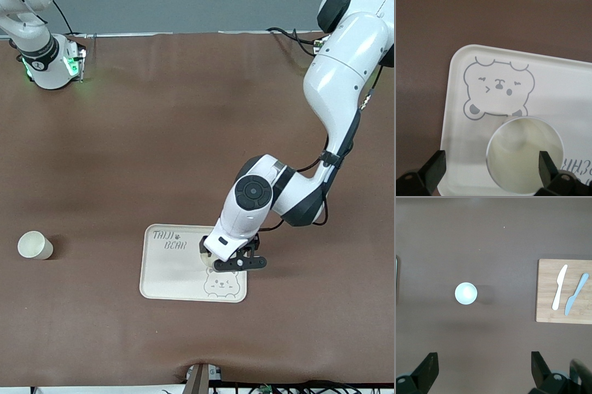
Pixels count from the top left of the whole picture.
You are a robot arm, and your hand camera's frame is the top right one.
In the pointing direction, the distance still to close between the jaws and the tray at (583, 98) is 85 millimeters.
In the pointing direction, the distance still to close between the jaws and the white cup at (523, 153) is 52 millimeters.
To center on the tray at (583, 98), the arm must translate right.
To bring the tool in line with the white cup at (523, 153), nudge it right.
